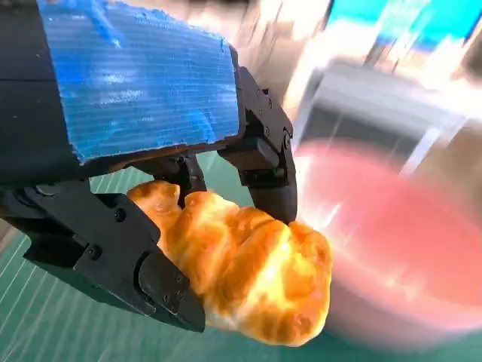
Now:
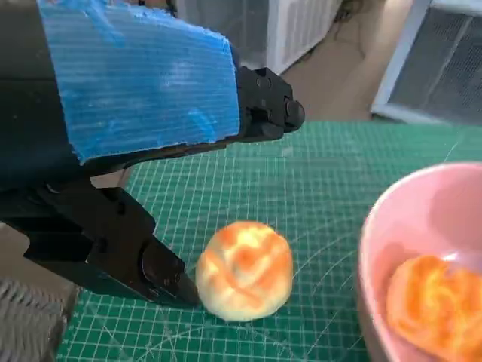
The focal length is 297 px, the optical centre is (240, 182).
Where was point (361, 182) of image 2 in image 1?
hidden
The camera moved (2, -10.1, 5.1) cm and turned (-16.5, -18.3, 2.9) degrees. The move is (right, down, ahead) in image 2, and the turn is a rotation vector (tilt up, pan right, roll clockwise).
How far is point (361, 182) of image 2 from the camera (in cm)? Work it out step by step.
Match in image 1: hidden, so can't triangulate
Depth by eye ~ 33.2 cm
